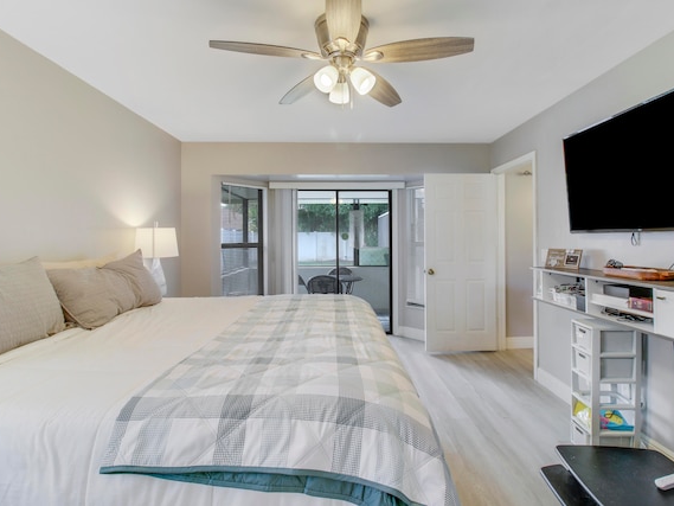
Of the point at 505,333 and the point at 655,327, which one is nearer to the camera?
the point at 655,327

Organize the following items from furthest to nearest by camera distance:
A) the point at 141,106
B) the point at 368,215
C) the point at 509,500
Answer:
the point at 368,215 > the point at 141,106 > the point at 509,500

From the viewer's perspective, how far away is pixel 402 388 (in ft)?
3.39

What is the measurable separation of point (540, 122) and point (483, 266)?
1.51 meters

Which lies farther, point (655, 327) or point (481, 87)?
point (481, 87)

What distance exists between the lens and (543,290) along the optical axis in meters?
2.40

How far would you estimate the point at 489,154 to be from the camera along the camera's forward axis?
364 cm

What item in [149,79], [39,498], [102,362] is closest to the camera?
[39,498]

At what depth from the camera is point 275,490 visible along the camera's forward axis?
0.84 m

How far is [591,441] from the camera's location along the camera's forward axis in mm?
1788

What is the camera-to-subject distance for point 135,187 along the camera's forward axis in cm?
287

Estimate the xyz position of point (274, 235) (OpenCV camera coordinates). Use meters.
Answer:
(-0.90, -0.25, 4.54)

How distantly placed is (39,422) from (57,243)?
1.66 metres

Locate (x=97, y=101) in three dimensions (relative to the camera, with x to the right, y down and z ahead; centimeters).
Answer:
(-181, -115, 242)

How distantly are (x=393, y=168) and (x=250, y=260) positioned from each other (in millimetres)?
2289

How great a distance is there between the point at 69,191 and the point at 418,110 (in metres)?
2.73

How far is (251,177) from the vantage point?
4.05 m

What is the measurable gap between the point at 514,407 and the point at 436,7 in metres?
2.65

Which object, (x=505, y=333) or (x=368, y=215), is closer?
(x=505, y=333)

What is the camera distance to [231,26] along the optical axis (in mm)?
1689

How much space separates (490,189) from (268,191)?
9.38ft

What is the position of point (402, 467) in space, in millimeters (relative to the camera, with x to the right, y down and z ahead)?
(174, 569, 830)

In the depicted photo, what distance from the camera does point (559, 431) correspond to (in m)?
2.04
